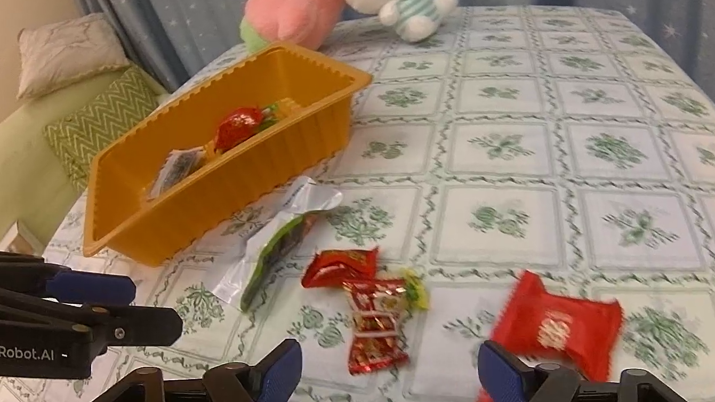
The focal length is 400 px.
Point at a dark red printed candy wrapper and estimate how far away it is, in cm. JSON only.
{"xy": [329, 268], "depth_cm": 24.1}
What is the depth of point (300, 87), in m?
0.407
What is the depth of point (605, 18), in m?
0.497
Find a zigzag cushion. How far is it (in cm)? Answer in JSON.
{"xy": [77, 136], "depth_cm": 93.1}
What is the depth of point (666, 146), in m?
0.276
